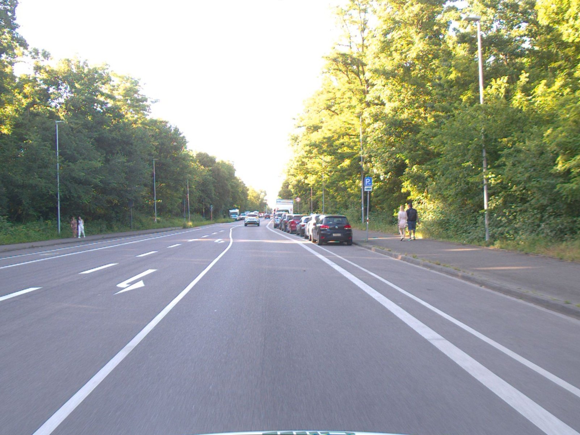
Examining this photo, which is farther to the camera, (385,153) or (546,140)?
(385,153)

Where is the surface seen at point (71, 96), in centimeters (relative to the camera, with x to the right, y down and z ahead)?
(-1930, -1018, 5131)

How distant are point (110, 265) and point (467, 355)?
13.1 metres

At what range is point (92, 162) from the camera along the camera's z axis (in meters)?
44.8

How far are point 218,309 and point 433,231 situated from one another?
22.6 m

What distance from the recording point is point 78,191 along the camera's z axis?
46843 millimetres

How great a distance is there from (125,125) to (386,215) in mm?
27421

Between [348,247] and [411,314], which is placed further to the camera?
[348,247]

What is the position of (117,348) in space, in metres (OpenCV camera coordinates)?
(-1.95, 1.42, 6.61)

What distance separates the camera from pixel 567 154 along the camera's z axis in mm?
18000

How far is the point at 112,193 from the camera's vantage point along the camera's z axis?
55.7 meters

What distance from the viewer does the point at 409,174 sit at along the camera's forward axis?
35025 mm

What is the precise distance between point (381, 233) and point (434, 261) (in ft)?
62.9

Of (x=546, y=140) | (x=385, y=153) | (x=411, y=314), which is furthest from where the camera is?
(x=385, y=153)

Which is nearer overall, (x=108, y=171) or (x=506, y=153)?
(x=506, y=153)

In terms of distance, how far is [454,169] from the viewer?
91.1 ft

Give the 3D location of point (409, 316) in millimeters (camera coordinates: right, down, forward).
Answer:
(1831, 1449, 9056)

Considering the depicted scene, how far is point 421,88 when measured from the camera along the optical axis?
3628 centimetres

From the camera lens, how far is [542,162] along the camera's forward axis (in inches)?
754

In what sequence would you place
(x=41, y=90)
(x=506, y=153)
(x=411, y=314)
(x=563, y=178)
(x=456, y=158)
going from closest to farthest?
(x=411, y=314) < (x=563, y=178) < (x=506, y=153) < (x=456, y=158) < (x=41, y=90)

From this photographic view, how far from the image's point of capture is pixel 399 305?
10044 millimetres

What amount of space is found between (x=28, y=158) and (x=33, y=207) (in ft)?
13.4

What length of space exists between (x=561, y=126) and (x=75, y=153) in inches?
1524
